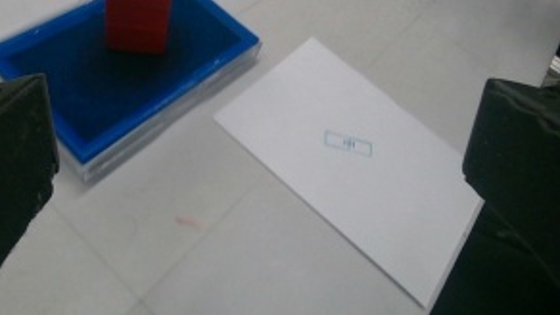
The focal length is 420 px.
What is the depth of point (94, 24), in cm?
24.0
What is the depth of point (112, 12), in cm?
21.2
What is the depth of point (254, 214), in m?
0.214
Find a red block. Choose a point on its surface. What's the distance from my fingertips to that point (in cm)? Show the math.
Where the fingertips would meet: pixel (250, 110), depth ~ 10.8 cm
Red block: pixel (137, 14), depth ~ 21.4 cm
Ahead = object depth - fingertip depth = 21.4 - 10.8 = 10.6 cm
Right of the fingertips ~ -5.4 cm
Down from the fingertips ~ -5.4 cm
Distance = sqrt(ahead**2 + right**2 + down**2) = sqrt(10.6**2 + (-5.4)**2 + (-5.4)**2) = 13.1 cm
